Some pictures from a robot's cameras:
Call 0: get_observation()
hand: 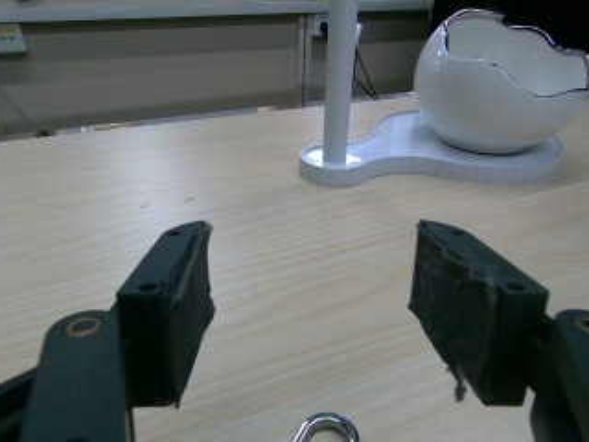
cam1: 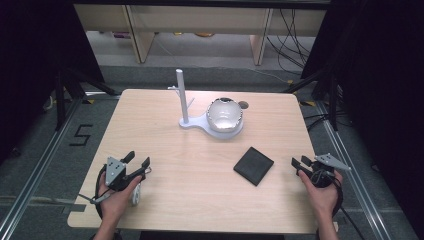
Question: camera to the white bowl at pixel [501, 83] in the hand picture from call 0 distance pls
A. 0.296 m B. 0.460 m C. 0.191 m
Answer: A

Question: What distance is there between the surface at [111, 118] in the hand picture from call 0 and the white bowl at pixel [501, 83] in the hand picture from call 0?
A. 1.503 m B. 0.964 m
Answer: A

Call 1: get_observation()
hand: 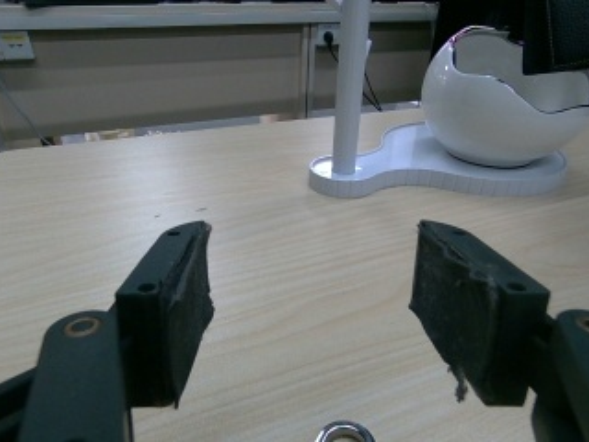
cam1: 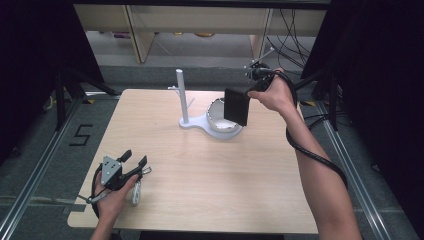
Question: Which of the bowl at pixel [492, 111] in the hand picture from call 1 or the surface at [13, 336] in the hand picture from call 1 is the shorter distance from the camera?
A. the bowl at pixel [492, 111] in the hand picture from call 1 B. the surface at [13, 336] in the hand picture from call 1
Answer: B

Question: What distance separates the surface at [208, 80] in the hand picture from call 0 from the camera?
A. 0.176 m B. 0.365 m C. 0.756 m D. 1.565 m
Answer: D

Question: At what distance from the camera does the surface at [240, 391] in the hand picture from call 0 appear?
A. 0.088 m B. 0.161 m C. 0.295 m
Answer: B

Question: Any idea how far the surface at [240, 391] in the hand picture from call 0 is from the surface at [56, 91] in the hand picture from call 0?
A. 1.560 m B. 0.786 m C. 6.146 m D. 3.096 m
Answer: A

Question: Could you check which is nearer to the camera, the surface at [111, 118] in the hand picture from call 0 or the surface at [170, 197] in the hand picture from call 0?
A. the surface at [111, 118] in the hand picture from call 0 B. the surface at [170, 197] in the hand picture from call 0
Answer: B

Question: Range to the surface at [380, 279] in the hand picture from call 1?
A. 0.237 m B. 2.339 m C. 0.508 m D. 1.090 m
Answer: A

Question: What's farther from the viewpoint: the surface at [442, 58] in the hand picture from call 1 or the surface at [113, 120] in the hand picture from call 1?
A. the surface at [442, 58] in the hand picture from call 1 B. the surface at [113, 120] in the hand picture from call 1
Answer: B

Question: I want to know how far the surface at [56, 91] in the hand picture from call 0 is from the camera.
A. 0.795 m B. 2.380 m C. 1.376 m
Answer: C

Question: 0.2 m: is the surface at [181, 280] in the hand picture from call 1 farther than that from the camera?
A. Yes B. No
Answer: B

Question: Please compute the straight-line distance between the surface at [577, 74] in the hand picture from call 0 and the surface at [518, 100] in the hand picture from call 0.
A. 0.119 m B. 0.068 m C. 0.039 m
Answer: B

